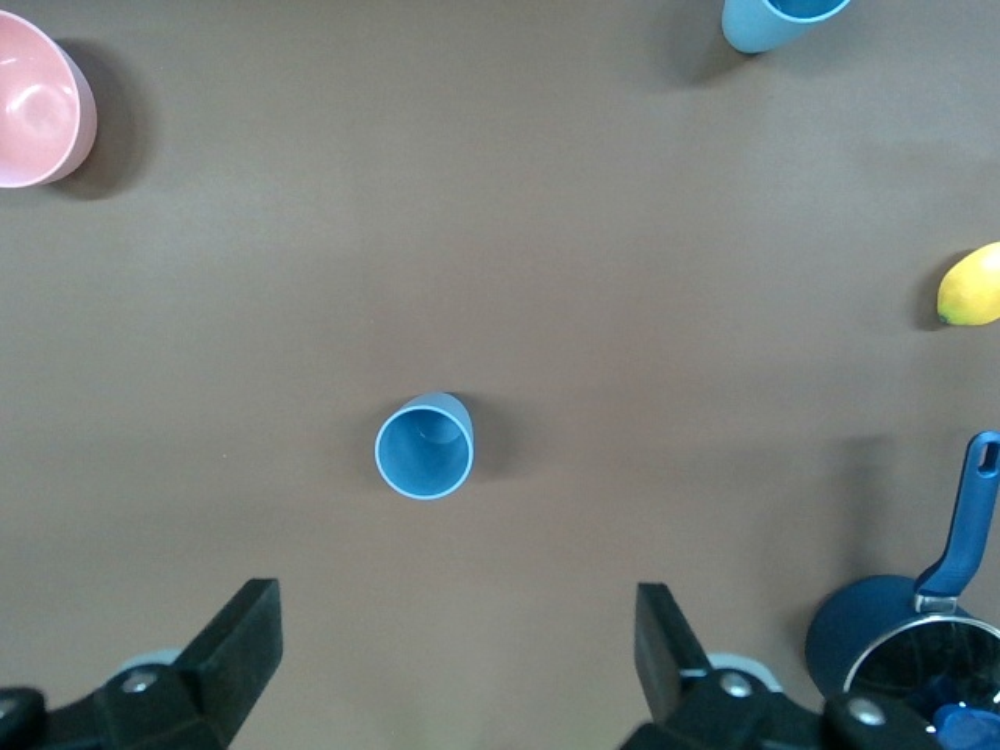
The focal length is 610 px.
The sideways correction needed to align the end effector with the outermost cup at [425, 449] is 60 mm left.
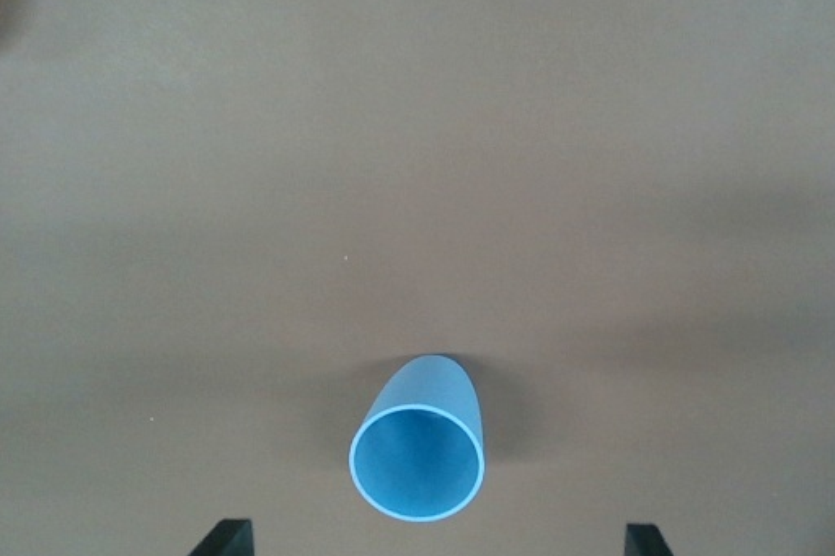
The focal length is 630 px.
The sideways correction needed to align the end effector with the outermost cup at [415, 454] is 36 mm left.
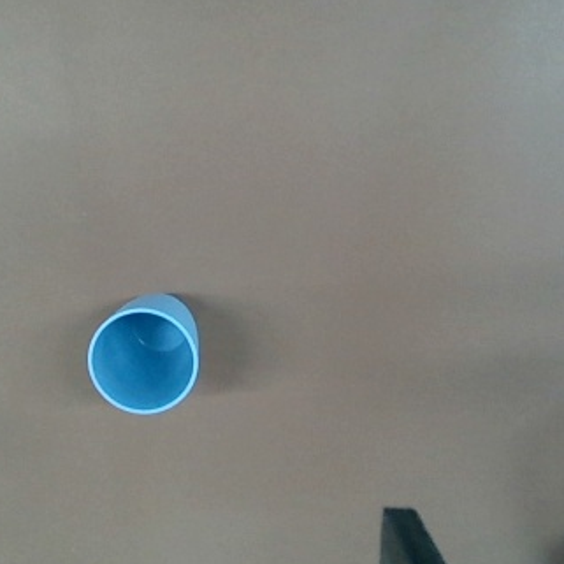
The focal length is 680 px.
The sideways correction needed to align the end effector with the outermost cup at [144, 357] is 59 mm left.
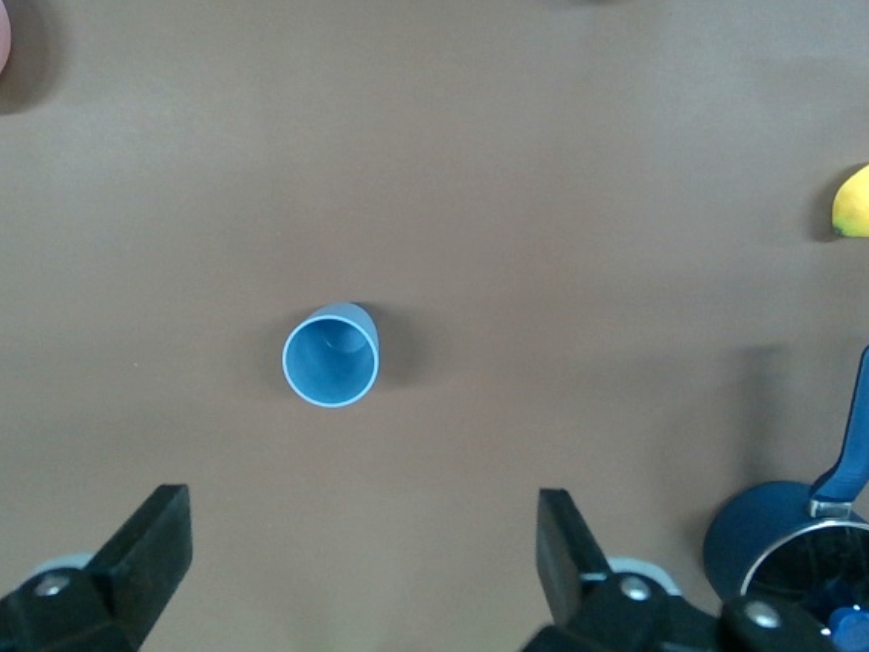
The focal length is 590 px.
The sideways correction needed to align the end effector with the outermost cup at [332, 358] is 59 mm left.
